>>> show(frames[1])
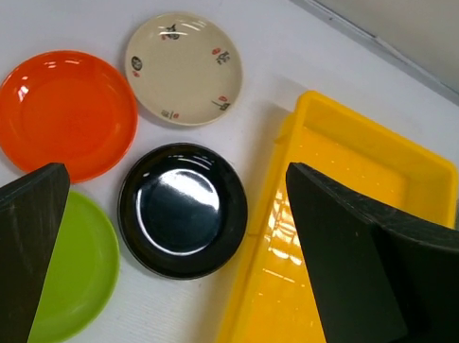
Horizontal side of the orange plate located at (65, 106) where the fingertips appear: right
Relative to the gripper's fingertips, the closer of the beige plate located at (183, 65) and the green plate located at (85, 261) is the green plate.
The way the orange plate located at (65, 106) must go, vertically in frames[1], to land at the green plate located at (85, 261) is down.
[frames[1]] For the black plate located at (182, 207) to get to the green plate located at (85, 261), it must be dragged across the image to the left.
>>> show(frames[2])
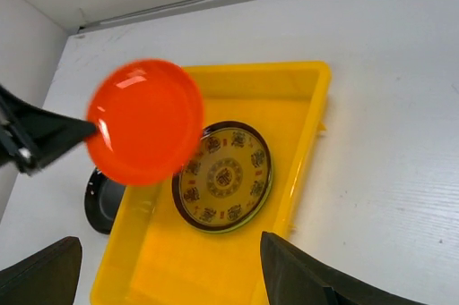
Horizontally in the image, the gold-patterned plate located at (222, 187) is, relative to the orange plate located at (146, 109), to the right.
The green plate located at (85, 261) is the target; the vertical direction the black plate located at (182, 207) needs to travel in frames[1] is down.
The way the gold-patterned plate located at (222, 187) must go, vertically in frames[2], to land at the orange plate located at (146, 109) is up.
